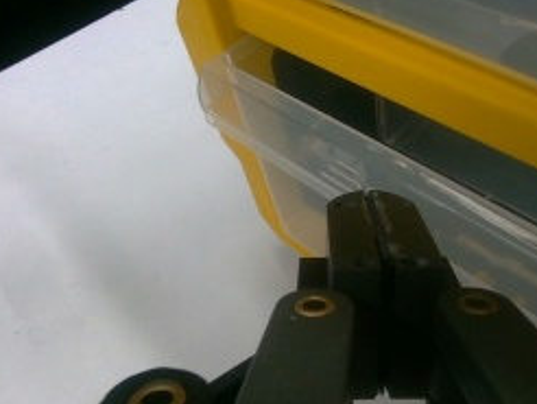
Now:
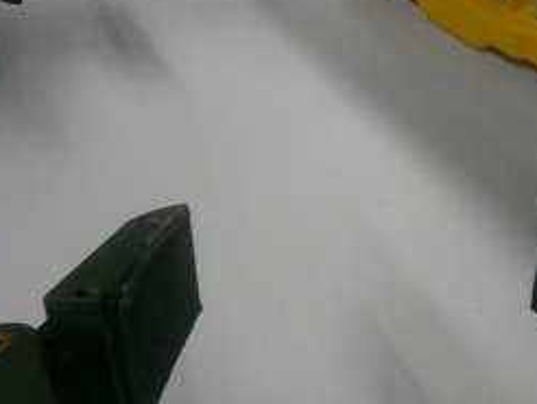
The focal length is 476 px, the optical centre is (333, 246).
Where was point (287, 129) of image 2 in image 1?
out of view
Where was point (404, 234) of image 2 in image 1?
out of view
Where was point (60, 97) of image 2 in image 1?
out of view
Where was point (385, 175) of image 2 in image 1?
out of view
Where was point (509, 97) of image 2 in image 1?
out of view
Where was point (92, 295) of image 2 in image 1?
on the gripper
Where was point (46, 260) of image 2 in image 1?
out of view
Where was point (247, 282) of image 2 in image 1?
out of view
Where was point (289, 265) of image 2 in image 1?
out of view
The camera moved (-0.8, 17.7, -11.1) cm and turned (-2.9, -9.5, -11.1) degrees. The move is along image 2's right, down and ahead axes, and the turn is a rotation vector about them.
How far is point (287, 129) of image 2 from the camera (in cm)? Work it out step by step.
Match in image 1: out of view, so can't triangulate
Depth ≈ 25.8 cm
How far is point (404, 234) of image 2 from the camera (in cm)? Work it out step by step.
Match in image 1: out of view, so can't triangulate
Depth ≈ 20.8 cm
